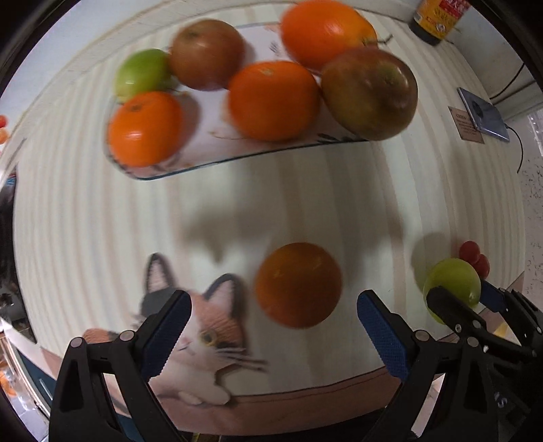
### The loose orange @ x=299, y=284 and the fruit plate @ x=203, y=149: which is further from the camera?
the fruit plate

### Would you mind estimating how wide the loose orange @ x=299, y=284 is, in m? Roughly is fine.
0.05 meters

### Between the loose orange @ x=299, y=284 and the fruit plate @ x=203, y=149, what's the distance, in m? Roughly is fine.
0.12 meters

